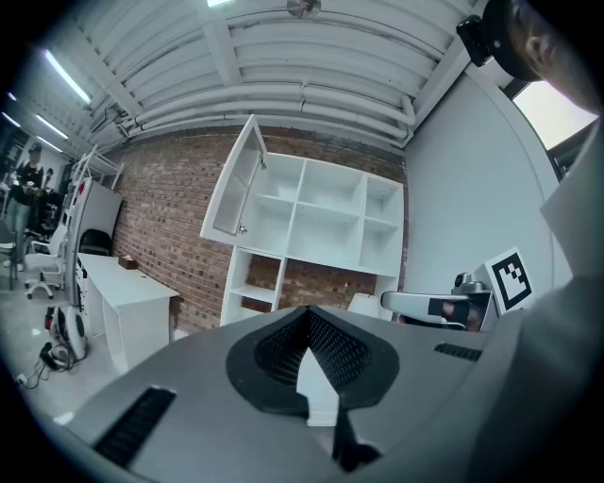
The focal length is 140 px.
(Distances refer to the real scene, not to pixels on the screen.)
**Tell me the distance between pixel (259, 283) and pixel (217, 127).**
about 1786 millimetres

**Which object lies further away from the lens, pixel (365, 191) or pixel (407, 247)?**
pixel (407, 247)

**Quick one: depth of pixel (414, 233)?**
about 1070 millimetres

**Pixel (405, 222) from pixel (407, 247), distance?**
about 240 millimetres

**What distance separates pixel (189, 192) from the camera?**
about 1115 millimetres

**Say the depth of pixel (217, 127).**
about 1253 millimetres

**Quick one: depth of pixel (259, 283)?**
about 1022 millimetres

